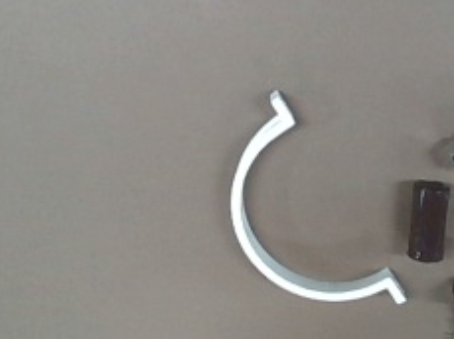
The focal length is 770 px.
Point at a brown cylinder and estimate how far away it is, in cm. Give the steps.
Location: (429, 194)
Edges: (424, 261), (432, 183)
Apparent size = sqrt((432 - 424)**2 + (261 - 183)**2) = 78 px
Actual size ~ 6.4 cm
Distance = focal length * actual size / apparent size = 770 * 6.4 / 78 = 63.2 cm
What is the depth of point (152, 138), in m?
0.63
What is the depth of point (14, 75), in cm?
62.0
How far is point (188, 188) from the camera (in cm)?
63.3
